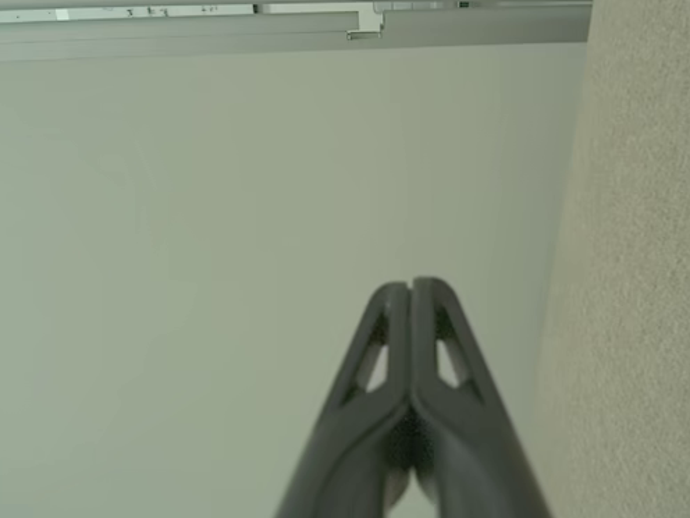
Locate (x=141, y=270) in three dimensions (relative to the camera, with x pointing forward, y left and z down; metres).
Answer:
(0.771, 0.225, 0.013)

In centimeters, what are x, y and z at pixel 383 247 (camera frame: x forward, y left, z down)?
(77.0, -4.3, -1.3)

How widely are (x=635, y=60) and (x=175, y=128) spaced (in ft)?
1.661

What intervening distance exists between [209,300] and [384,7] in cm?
37.6

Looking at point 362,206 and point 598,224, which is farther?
point 362,206

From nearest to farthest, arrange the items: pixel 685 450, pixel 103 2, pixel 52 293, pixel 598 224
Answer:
pixel 685 450, pixel 598 224, pixel 103 2, pixel 52 293

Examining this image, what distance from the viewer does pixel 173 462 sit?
35.81 inches

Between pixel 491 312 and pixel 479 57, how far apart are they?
12.08 inches

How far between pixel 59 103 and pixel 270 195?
22.4cm

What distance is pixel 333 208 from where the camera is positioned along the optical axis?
745 millimetres

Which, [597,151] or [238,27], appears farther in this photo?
[238,27]

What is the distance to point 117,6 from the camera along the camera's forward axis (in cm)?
64.1

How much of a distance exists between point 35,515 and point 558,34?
90.1cm

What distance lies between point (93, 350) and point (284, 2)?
458 millimetres

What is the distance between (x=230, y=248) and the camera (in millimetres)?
762

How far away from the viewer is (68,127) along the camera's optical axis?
0.690 meters

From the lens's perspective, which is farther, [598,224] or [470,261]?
[470,261]

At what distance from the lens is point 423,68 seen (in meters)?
0.673

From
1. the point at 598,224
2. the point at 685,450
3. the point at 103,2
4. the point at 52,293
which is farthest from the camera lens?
the point at 52,293

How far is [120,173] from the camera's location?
71.5 centimetres

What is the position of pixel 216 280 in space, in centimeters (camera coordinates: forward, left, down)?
(78.3, 14.5, 2.4)

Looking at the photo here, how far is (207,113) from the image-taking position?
688 millimetres

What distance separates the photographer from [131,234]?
74.9 cm
